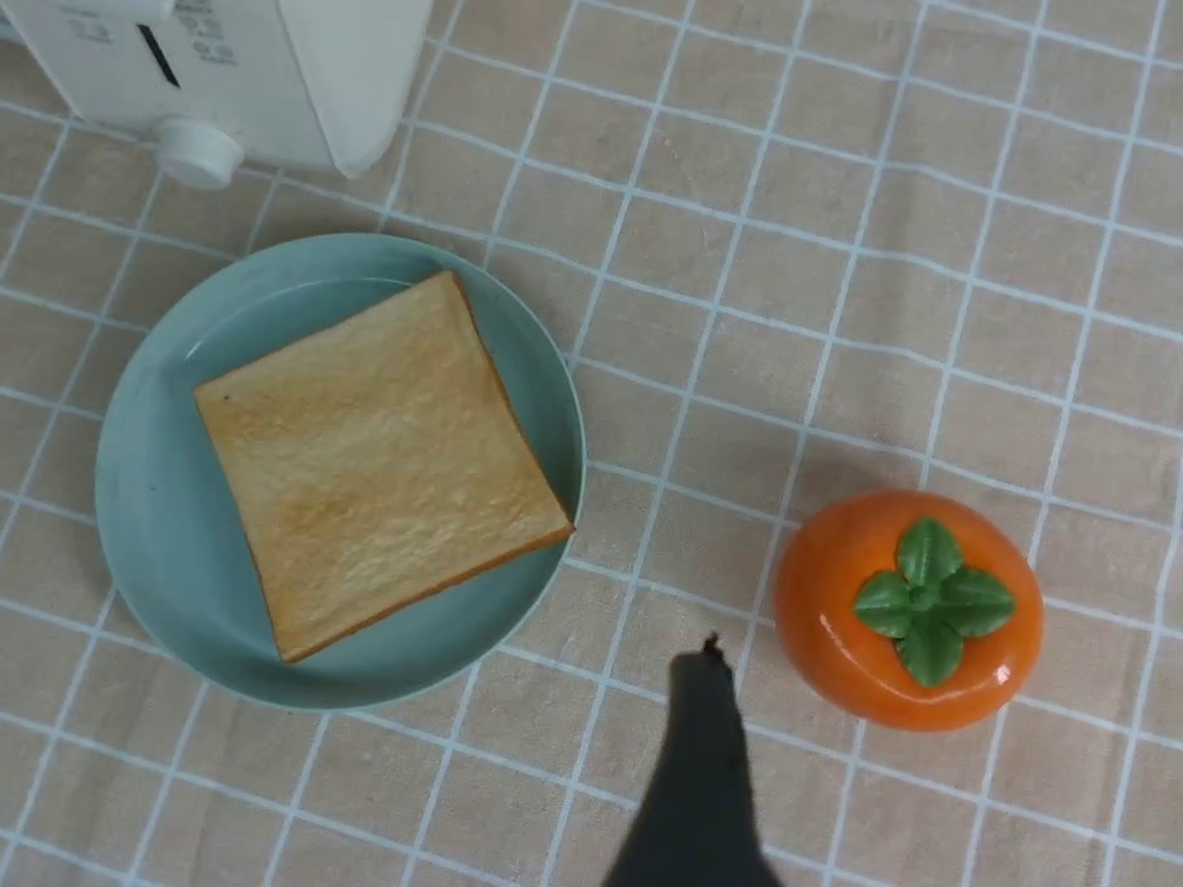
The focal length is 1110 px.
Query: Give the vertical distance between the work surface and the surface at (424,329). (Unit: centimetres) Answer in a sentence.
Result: Its height is 3.3 centimeters.
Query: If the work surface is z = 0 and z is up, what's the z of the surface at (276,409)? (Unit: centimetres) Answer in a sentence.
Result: It's 3.3 centimeters up.
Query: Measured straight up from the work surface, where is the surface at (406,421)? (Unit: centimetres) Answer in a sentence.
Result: Its height is 3.5 centimeters.
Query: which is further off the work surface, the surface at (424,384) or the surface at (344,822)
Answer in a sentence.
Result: The surface at (424,384) is higher.
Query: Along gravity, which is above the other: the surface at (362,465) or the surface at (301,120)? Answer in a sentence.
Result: The surface at (301,120) is higher.
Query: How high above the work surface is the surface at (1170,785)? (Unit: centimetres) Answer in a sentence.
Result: It's 0.0 centimeters up.
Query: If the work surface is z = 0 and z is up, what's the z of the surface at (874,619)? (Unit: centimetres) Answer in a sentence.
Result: Its height is 5.8 centimeters.
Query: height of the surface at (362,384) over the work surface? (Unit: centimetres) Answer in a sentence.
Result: Its height is 3.3 centimeters.
